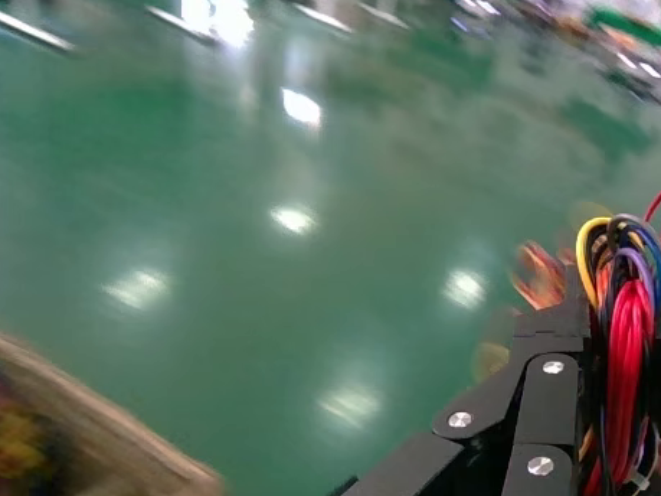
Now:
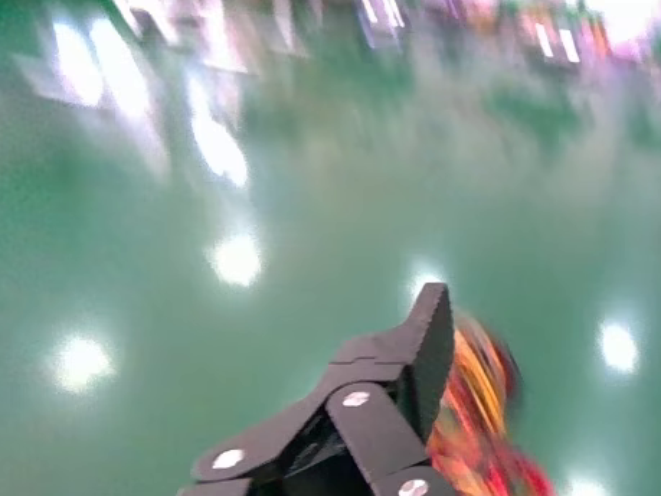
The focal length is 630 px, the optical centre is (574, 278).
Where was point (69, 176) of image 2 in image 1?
[175, 99]
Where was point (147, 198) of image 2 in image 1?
[240, 131]
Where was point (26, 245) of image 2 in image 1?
[130, 152]
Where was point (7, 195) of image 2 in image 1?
[121, 105]
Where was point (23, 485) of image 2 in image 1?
[99, 359]
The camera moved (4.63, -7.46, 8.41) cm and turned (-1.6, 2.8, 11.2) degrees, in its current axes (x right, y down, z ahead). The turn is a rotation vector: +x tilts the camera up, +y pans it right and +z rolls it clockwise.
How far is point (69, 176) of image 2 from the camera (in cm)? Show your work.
Same point in image 1: (175, 99)
Lens distortion: small
Corrected for the turn = (175, 99) rotated by (1.6, -2.8, -11.2) degrees = (97, 161)
Parallax in x = 97 - 69 = 28 px
Pixels from centre = 97 - 574 = -477 px
Depth = (focal length * move right - pixels from centre * move ahead) / parallax = (630 * 4.63 - (-477) * 8.41) / 28 = (2916.9 - (-4011.57)) / 28 = 6928.47 / 28 = 247.4 cm
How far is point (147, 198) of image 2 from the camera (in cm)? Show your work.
Same point in image 1: (240, 131)
Lens distortion: small
Corrected for the turn = (240, 131) rotated by (1.6, -2.8, -11.2) degrees = (173, 181)
Parallax in x = 173 - 147 = 26 px
Pixels from centre = 173 - 574 = -401 px
Depth = (focal length * move right - pixels from centre * move ahead) / parallax = (630 * 4.63 - (-401) * 8.41) / 26 = (2916.9 - (-3372.41)) / 26 = 6289.31 / 26 = 241.9 cm
